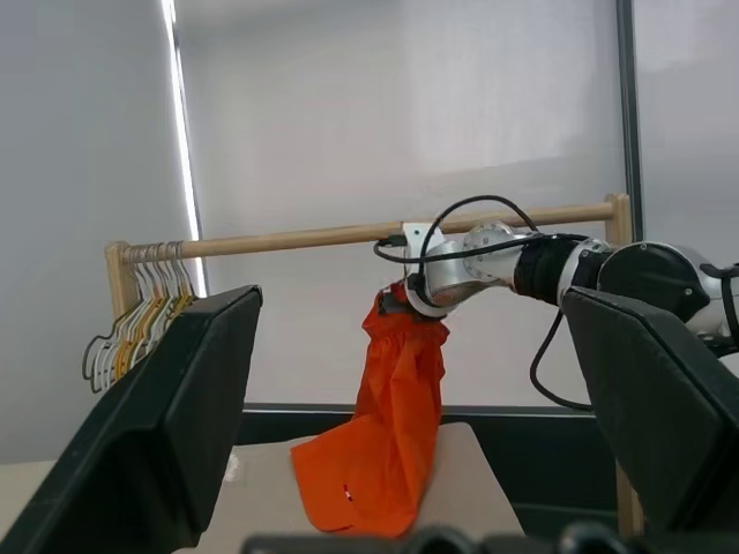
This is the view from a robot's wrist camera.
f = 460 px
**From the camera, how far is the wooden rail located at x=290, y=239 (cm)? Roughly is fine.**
About 73 cm

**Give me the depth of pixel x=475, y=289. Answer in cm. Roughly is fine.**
About 48 cm

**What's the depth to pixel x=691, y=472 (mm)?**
About 65 mm

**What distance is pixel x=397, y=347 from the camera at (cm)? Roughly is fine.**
About 57 cm

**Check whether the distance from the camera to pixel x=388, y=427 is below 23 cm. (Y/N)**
N

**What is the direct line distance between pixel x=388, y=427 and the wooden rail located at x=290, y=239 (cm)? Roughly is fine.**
About 34 cm

